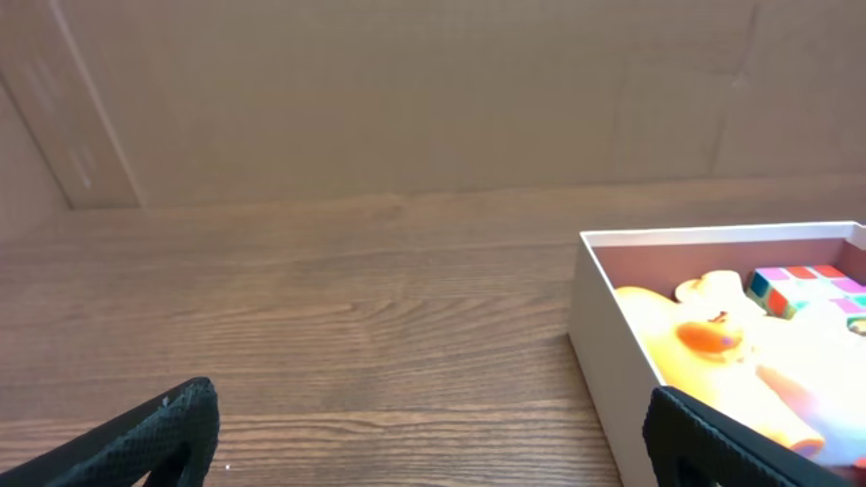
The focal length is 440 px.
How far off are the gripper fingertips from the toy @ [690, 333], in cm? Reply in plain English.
Measured from the fingertips, the toy @ [690, 333] is 21.2 cm away.
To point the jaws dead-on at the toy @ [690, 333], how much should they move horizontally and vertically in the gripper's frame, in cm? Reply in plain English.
The sideways and vertical offset from the gripper's axis to the toy @ [690, 333] is 14.6 cm right and 8.2 cm down.
